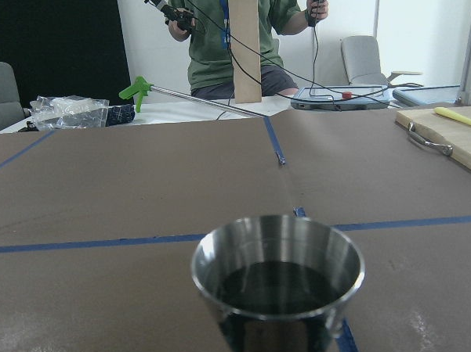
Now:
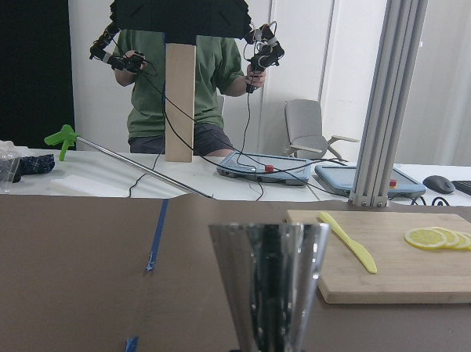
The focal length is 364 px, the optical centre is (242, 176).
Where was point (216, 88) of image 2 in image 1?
[272, 29]
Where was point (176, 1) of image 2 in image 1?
out of view
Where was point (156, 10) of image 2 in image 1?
out of view
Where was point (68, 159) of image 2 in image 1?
[144, 110]
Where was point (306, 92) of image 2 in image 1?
[360, 28]
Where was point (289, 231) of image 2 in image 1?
moved
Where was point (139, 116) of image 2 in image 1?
[200, 66]
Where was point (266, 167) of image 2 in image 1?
[344, 94]
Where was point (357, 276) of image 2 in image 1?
out of view
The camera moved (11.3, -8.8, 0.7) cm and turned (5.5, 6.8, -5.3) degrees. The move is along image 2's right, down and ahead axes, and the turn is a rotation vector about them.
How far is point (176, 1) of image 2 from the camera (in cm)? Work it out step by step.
Match in image 1: out of view, so can't triangulate
Depth by eye ≈ 112.2 cm
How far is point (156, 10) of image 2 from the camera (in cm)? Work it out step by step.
Match in image 1: out of view, so can't triangulate
Depth by eye ≈ 112.6 cm
